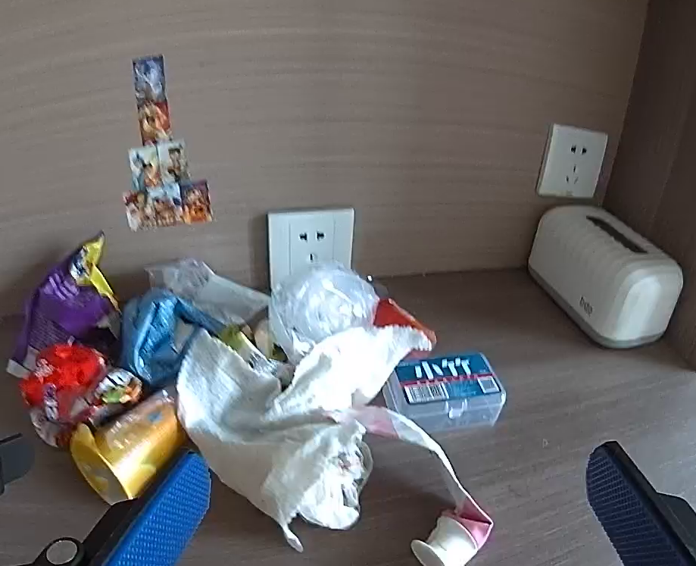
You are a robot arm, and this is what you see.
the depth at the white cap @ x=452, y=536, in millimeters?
222 mm

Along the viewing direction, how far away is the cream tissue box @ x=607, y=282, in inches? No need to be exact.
16 in

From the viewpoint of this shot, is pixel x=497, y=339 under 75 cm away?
yes

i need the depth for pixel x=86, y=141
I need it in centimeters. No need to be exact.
36 cm

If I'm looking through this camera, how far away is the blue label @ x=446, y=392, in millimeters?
320 mm

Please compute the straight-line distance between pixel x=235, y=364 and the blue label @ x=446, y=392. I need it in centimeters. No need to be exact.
15 cm

